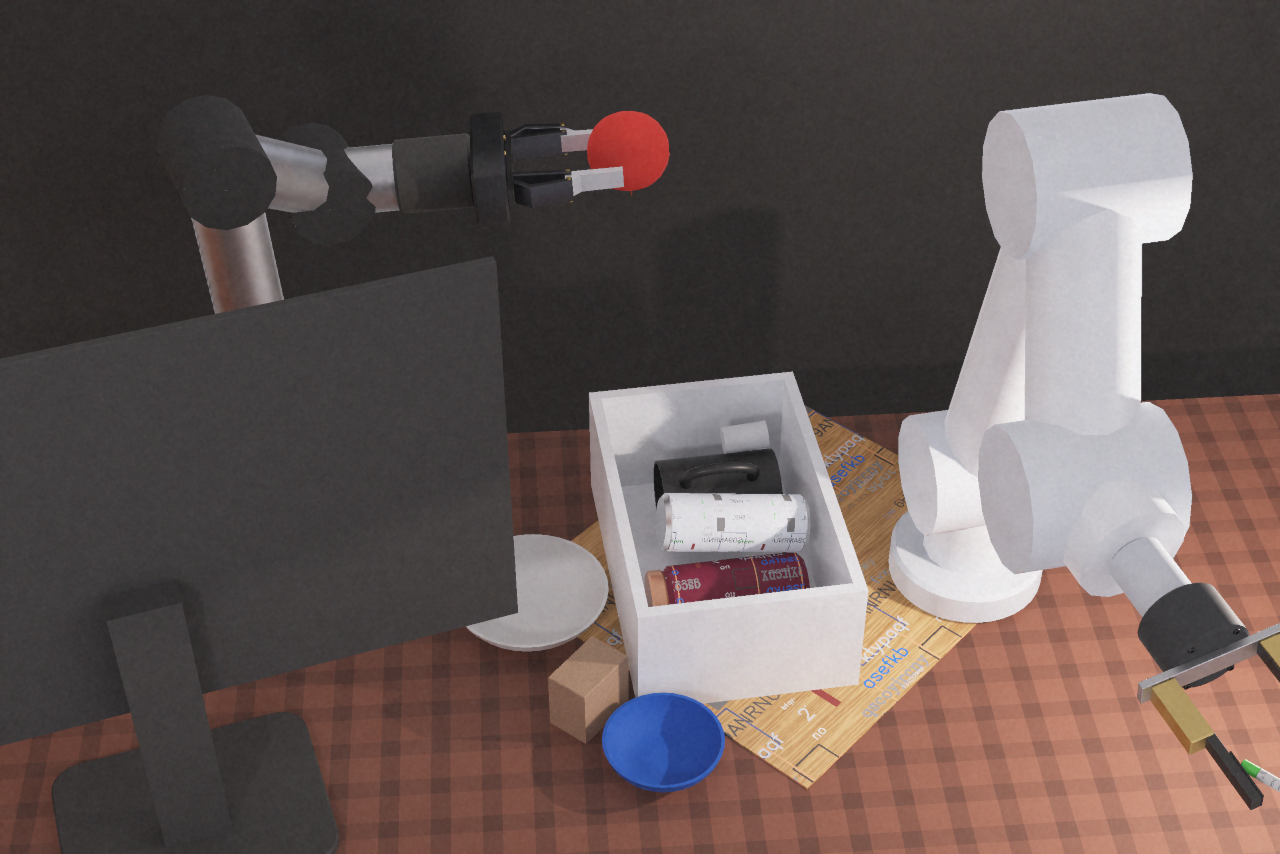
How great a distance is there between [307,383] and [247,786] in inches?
17.24

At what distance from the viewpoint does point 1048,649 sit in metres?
1.784

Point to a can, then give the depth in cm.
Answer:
(732, 522), 175.2 cm

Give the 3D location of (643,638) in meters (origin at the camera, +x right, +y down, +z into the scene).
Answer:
(0.003, 0.180, 1.666)

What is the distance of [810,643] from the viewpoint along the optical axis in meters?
1.704

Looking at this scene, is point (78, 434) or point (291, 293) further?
point (291, 293)

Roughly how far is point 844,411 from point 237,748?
41.38 inches

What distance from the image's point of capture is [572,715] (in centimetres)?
168.9

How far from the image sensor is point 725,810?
1.647m

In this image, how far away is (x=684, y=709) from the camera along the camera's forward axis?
1.705 meters

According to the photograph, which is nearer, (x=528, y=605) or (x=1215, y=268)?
(x=528, y=605)

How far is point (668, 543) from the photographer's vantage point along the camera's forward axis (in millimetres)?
1748

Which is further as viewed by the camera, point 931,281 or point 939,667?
point 931,281

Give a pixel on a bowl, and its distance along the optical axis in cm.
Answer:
(663, 741), 169.8 cm

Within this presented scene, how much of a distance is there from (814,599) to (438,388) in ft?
1.368

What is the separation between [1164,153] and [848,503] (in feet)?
2.033

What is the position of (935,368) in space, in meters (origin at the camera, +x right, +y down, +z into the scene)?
(0.371, -0.074, 2.454)

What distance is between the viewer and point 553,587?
1.837 metres

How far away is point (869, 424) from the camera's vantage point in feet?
6.636
